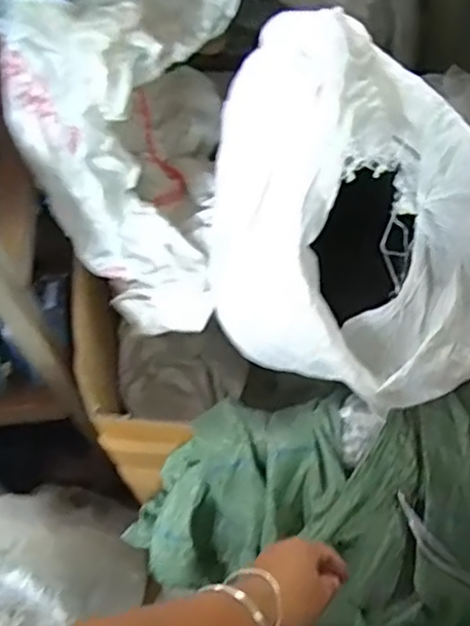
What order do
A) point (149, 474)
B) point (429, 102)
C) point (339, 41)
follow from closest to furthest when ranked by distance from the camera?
point (339, 41) → point (429, 102) → point (149, 474)

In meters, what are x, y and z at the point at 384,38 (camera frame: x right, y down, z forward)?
(0.367, -0.664, 1.657)

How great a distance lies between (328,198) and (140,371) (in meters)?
0.54

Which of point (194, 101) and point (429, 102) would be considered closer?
point (429, 102)

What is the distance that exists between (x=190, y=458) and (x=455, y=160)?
1.547ft

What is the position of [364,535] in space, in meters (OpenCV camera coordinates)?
(0.165, 0.283, 0.812)

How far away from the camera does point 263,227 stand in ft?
2.41

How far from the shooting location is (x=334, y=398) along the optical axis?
80.8 centimetres

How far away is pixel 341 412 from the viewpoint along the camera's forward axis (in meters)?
0.78

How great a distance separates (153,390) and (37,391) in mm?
172

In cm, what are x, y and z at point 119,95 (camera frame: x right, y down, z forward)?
(-12.8, -24.6, 80.2)

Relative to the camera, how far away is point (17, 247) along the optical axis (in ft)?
2.84

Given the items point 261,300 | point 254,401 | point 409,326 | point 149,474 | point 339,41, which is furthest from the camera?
point 254,401

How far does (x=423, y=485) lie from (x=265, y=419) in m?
0.21

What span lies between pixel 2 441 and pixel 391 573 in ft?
2.14

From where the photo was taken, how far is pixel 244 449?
80.3 centimetres

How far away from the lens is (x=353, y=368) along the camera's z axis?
2.222ft

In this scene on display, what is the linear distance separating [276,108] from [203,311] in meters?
0.37

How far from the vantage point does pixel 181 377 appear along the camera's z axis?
1086 millimetres

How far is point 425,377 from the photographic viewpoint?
663mm

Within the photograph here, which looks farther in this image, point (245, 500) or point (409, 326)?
point (245, 500)

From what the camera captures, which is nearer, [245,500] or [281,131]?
[281,131]

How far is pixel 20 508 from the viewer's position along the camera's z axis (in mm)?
942
